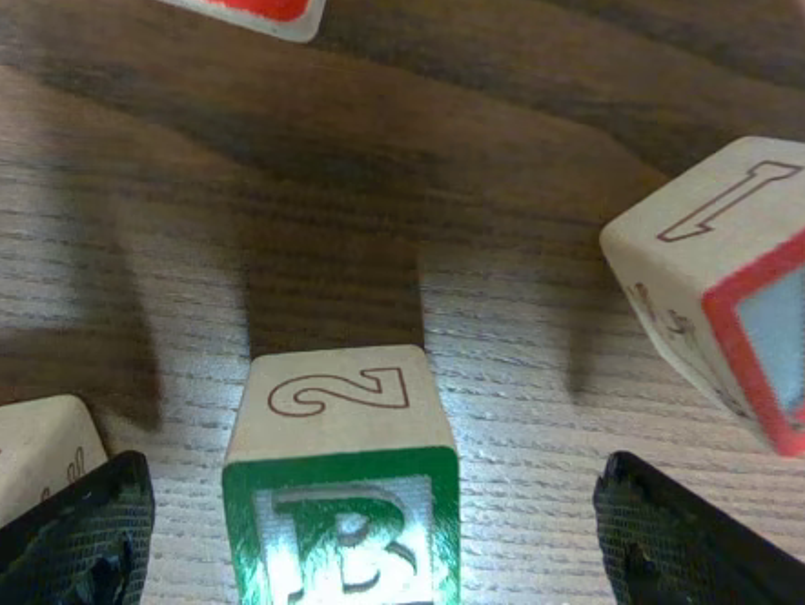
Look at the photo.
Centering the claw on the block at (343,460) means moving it 0.1 inches left and 0.8 inches up.
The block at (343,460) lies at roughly 2.9 inches from the camera.
